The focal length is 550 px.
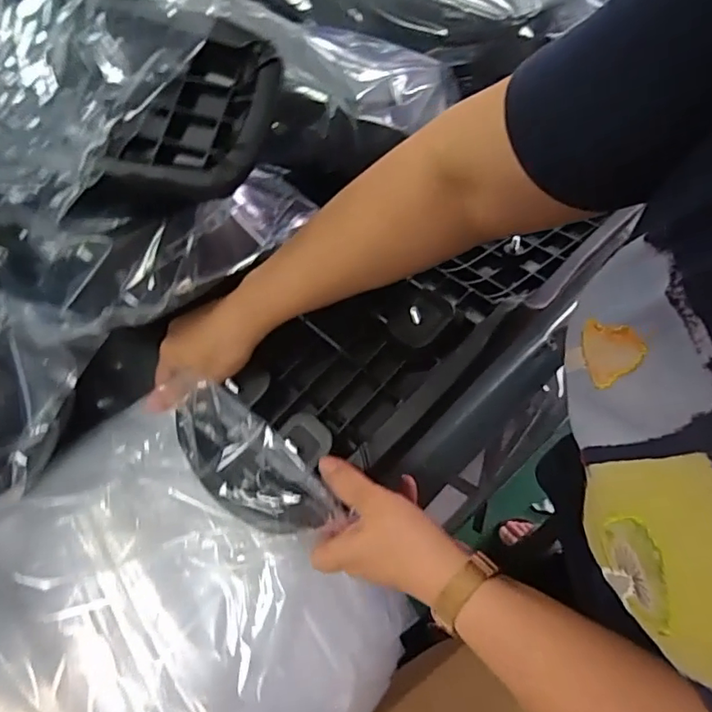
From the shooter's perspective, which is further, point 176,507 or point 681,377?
point 176,507

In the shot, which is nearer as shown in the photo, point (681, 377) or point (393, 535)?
point (681, 377)

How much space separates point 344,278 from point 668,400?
0.225m

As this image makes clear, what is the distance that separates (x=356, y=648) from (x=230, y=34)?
47.1 cm

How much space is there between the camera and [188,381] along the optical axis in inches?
16.97

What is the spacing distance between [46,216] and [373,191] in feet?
0.779

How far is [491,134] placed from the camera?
325mm

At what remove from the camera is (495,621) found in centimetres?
33.4

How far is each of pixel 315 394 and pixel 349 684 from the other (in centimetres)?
23.0

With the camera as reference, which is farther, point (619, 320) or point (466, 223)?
point (466, 223)

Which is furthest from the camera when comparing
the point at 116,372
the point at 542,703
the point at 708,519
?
the point at 116,372

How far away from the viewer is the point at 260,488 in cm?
37.7

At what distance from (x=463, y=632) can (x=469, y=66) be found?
552 millimetres

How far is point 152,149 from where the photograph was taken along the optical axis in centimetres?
39.8

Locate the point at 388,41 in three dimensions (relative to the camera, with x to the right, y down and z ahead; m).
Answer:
(0.035, -0.347, 0.608)

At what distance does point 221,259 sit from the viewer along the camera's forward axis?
1.575 ft

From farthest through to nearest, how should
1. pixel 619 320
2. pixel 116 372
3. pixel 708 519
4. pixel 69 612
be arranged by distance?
1. pixel 116 372
2. pixel 69 612
3. pixel 619 320
4. pixel 708 519

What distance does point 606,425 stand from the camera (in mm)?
284

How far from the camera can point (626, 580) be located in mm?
257

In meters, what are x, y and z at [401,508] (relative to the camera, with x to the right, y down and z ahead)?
(0.031, 0.105, 0.380)

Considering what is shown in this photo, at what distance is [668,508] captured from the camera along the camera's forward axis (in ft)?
0.797

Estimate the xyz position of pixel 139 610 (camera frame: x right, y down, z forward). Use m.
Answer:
(-0.165, 0.194, 0.417)

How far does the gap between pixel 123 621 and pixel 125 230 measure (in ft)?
0.960
